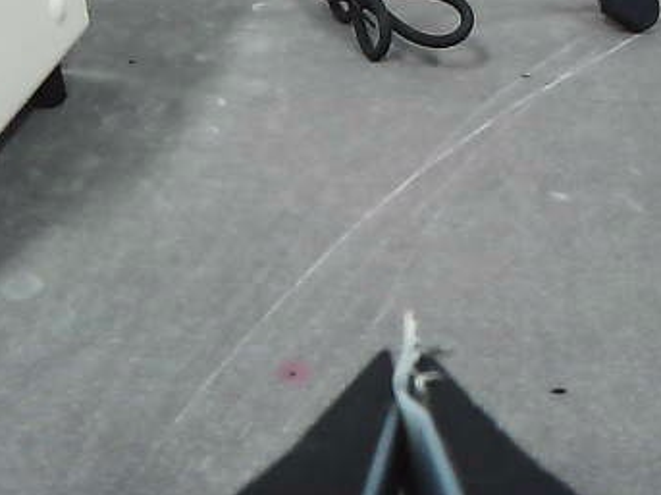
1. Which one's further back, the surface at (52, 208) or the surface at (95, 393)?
The surface at (52, 208)
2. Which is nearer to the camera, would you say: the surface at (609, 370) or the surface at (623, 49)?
The surface at (609, 370)
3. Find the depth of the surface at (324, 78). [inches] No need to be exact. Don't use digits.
Nineteen inches
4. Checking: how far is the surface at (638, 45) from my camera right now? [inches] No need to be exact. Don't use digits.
Nineteen inches
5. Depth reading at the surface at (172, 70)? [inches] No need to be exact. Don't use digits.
Nineteen inches
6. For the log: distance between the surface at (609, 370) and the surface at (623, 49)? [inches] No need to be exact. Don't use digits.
Eleven inches
